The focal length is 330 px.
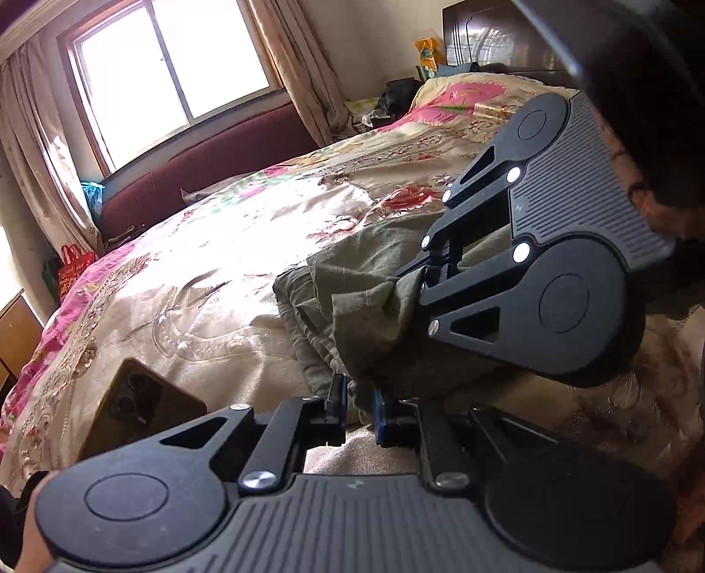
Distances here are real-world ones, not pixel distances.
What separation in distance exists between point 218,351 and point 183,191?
6.801 feet

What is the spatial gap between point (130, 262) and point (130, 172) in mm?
1663

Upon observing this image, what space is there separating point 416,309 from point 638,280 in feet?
0.358

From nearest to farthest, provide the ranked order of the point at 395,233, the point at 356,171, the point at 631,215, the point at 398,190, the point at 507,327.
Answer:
the point at 631,215 < the point at 507,327 < the point at 395,233 < the point at 398,190 < the point at 356,171

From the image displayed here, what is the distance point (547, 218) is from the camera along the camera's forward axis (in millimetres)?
95

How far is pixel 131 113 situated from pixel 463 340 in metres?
2.756

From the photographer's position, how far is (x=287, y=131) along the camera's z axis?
200.8 cm

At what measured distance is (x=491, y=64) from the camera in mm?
1091

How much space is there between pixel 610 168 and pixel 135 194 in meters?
2.422

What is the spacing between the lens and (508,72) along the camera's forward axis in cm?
105.0

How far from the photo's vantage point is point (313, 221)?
52.9 centimetres

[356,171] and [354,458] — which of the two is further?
[356,171]

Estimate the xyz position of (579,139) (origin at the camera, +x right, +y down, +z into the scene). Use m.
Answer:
(0.079, -0.059, 0.085)

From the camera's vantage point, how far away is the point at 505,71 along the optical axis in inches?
41.81

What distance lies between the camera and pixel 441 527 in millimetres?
46

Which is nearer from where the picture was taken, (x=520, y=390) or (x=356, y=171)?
(x=520, y=390)

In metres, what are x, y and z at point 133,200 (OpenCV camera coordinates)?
(-1.508, -0.712, 1.774)

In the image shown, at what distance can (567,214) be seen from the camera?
87 mm

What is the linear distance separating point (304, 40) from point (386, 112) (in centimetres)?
93.2

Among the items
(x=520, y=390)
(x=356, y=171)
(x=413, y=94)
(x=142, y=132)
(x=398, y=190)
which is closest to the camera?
(x=520, y=390)

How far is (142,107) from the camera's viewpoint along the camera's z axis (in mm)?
1729

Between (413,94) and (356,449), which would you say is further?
(413,94)

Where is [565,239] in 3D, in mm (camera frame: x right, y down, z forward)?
(66, -21, 87)
